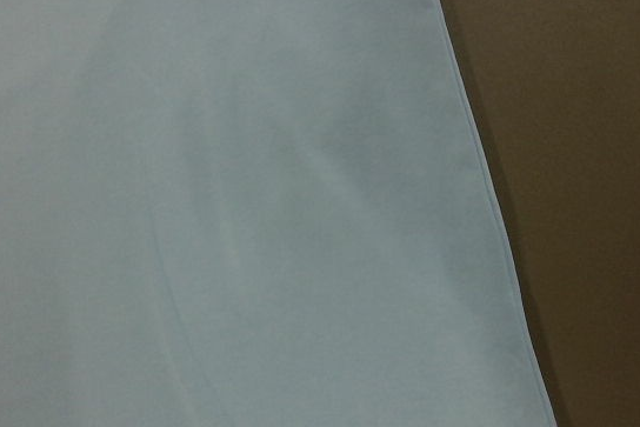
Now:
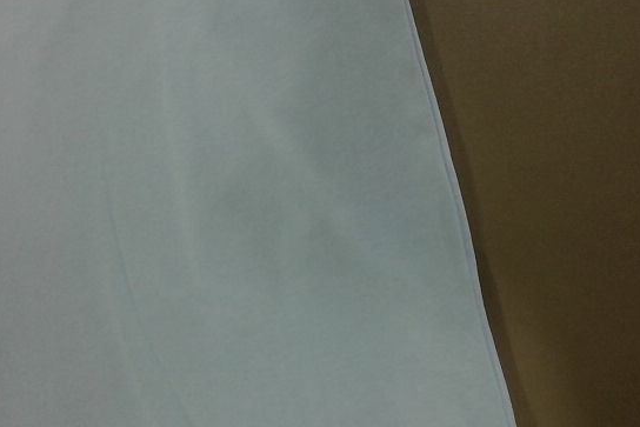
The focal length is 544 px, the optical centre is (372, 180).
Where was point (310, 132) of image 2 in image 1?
[355, 164]
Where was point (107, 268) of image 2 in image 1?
[154, 292]
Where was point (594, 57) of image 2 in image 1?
[628, 99]
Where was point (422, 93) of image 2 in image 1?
[465, 129]
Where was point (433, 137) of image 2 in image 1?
[476, 171]
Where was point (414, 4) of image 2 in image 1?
[455, 43]
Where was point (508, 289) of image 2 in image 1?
[550, 315]
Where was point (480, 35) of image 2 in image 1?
[519, 76]
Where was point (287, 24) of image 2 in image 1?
[330, 58]
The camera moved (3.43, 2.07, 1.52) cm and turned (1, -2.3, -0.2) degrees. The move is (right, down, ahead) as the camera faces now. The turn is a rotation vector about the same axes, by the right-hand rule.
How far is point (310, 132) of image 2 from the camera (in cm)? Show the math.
Match in image 1: (355, 164)
Lens distortion: small
Corrected for the turn = (355, 164) rotated by (-1, 2.3, 0.2) degrees = (377, 173)
Shift in x = 377 − 310 = 67 px
Pixels from centre = 377 − 372 = 5 px
Depth = (focal length × move right − pixels from centre × move ahead) ÷ shift = (544 × 3.43 − 5 × 1.52) ÷ 67 = (1865.92 − 7.6) ÷ 67 = 1858.32 ÷ 67 = 27.7 cm
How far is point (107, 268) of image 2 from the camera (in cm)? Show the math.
Match in image 1: (154, 292)
Lens distortion: small
Corrected for the turn = (154, 292) rotated by (-1, 2.3, 0.2) degrees = (178, 299)
Shift in x = 178 − 107 = 71 px
Pixels from centre = 178 − 372 = -194 px
Depth = (focal length × move right − pixels from centre × move ahead) ÷ shift = (544 × 3.43 − (-194) × 1.52) ÷ 71 = (1865.92 − (-294.88)) ÷ 71 = 2160.8 ÷ 71 = 30.4 cm
